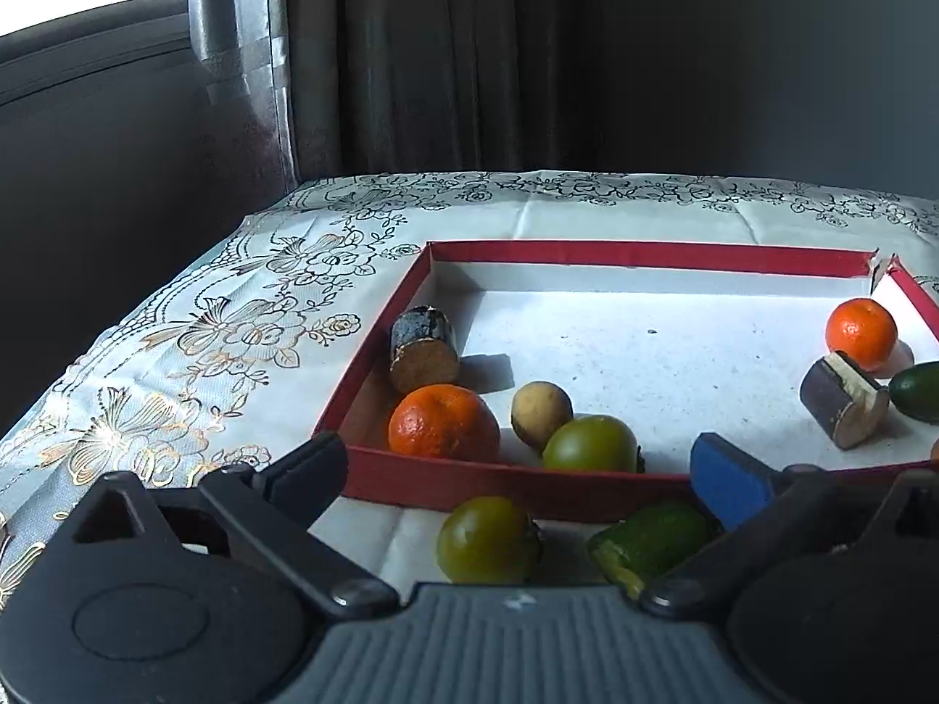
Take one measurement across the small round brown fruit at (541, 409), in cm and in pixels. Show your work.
Physical size: about 2.6 cm
Opposite edges: (517, 435), (561, 388)
Size in pixels = sqrt((561 - 517)^2 + (435 - 388)^2) = 64 px
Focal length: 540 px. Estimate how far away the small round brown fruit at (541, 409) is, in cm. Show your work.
Distance from the camera = focal length * physical size / size in pixels = 540 * 2.6 / 64 = 21.9 cm
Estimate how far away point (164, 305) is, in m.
0.35
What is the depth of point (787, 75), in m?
0.99
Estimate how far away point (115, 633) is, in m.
0.04
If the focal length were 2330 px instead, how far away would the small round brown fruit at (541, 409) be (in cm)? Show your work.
Distance from the camera = focal length * physical size / size in pixels = 2330 * 2.6 / 64 = 94.7 cm
